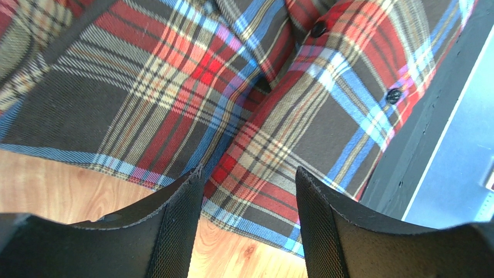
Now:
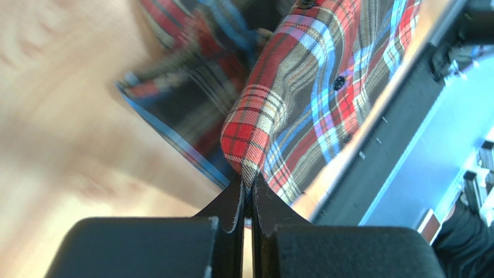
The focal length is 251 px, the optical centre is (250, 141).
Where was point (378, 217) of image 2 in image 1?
[433, 184]
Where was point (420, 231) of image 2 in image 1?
[489, 186]
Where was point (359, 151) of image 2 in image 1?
hidden
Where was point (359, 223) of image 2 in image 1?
[407, 200]
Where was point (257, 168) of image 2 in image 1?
moved
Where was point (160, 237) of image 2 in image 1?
on the gripper
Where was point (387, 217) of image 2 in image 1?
[444, 182]
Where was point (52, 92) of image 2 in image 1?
out of view
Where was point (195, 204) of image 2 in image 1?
hidden
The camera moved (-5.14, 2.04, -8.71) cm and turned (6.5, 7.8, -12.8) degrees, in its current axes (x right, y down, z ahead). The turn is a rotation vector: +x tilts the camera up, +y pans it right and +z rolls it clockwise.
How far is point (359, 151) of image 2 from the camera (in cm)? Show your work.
Match in image 1: hidden, so can't triangulate
Depth: about 40.5 cm
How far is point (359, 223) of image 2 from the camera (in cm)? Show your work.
Match in image 1: (407, 200)
Lens distortion: small
With the camera's turn undone = (407, 200) rotated by (-6.5, -7.8, 12.8) degrees = (349, 255)
Parallax in y = 255 - 223 = 32 px
Pixels from centre = 255 - 141 = 114 px
Depth = (focal length * move down - pixels from centre * move ahead) / parallax = (251 * 2.04 - 114 * (-8.71)) / 32 = (512.04 - (-992.94)) / 32 = 1504.98 / 32 = 47.0 cm
